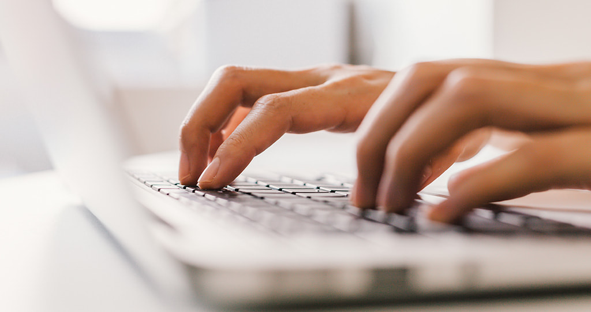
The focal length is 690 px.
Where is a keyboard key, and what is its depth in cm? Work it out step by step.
Position in the image: (303, 190)
Edge pixels: (281, 190), (328, 192)
Size in pixels = √((328 − 281)² + (192 − 190)²) = 47 px
Real size ≈ 1.8 cm
Depth = focal length × real size / size in pixels = 690 × 1.8 / 47 = 26.4 cm
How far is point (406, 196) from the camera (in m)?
0.224
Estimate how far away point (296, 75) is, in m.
0.395
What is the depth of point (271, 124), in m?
0.323
